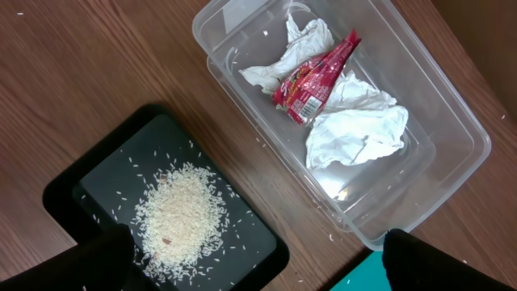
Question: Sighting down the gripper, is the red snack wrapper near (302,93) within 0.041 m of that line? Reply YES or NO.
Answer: NO

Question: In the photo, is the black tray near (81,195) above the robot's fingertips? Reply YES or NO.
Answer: YES

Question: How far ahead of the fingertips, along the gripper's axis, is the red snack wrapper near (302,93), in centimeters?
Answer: 27.1 cm

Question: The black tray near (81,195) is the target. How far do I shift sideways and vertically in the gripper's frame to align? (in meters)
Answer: Left by 0.235 m / down by 0.137 m

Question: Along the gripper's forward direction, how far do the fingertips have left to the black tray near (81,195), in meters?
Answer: 0.209 m

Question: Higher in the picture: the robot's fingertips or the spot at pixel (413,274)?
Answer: The robot's fingertips

